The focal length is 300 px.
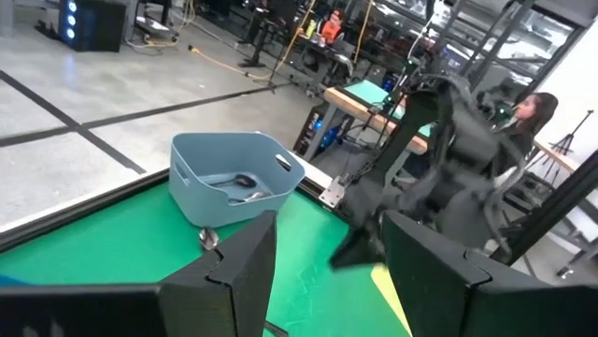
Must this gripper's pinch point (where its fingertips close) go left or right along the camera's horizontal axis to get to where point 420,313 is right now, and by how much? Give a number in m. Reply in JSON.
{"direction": "right", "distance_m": 0.021}

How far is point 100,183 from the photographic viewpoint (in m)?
1.612

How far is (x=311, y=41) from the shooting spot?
3.596 m

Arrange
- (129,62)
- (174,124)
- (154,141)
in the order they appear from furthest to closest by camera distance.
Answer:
(129,62), (174,124), (154,141)

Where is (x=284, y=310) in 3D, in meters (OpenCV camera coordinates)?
(-0.030, 0.236, 0.513)

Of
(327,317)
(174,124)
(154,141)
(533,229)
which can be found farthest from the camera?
(174,124)

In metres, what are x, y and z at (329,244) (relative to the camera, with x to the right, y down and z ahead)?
(0.063, 0.171, 0.706)

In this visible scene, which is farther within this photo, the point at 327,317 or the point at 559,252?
the point at 559,252

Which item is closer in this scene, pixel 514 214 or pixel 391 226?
pixel 391 226

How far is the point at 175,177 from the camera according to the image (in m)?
0.578

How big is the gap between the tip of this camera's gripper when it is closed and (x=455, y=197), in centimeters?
29.1

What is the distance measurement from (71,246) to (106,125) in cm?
191.0

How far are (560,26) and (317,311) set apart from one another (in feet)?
16.677

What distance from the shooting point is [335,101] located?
199.2 centimetres

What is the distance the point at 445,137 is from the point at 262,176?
18.91 inches

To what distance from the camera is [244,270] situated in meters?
0.066

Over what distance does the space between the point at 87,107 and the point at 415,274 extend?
2.594 m

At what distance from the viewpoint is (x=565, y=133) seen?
12.367ft

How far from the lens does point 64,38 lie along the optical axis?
2.649 m

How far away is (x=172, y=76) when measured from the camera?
122.00 inches

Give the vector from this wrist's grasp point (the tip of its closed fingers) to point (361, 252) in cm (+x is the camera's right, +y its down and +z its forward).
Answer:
(7.5, 9.7, 32.6)

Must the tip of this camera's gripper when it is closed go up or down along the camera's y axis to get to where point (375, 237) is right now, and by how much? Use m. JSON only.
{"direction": "down", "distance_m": 0.073}

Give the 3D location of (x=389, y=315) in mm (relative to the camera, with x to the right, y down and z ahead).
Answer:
(174, 289, 602)

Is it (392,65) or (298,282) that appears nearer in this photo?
(298,282)

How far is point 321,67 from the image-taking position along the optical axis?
13.734ft

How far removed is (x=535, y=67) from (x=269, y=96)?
11.889 feet

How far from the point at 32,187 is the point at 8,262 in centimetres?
136.9
